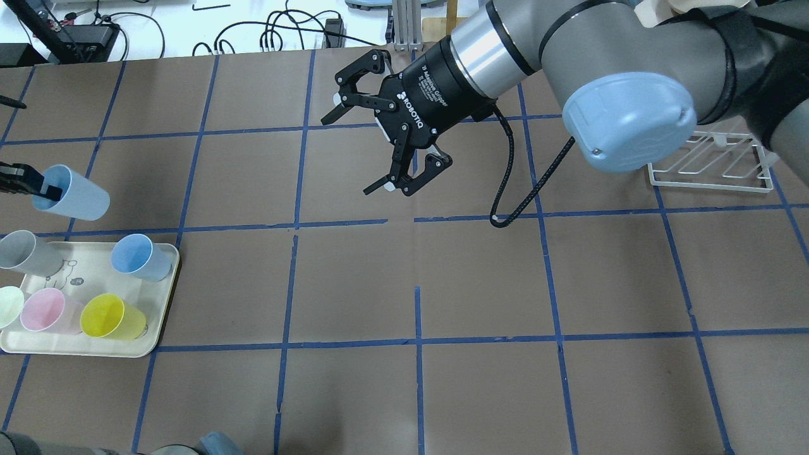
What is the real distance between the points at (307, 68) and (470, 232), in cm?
57.3
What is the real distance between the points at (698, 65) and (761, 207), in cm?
75.5
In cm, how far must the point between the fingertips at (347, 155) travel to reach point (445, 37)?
17.3
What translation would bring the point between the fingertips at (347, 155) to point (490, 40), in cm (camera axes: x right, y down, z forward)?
13.9, -7.5, -13.6
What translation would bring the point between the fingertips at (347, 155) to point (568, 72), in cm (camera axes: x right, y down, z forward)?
18.5, -2.9, -19.1
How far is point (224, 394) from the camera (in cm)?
76.7
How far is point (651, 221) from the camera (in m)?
0.859
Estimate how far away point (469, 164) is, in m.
0.933
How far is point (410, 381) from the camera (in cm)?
76.0
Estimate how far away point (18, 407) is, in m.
0.774
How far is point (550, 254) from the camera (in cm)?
83.9
